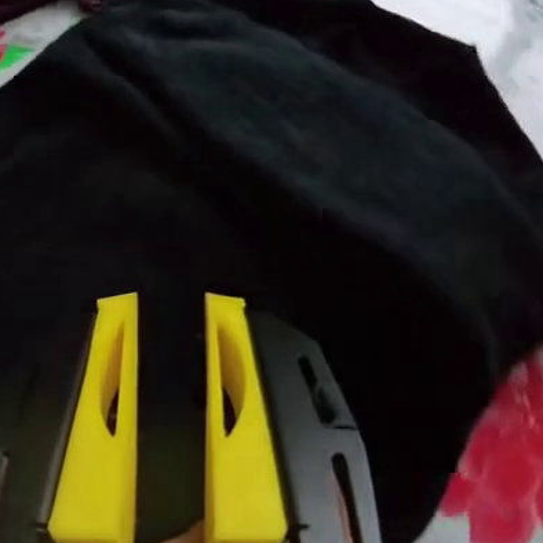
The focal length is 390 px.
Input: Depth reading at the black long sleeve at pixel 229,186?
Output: 300 mm from the camera.
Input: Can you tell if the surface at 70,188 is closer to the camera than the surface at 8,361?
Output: No.
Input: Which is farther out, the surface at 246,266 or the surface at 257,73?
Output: The surface at 257,73 is further.
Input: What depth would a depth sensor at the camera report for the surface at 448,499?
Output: I'd say 249 mm.
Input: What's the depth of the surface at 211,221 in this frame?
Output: 295 mm.
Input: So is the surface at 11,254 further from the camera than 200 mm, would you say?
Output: Yes.
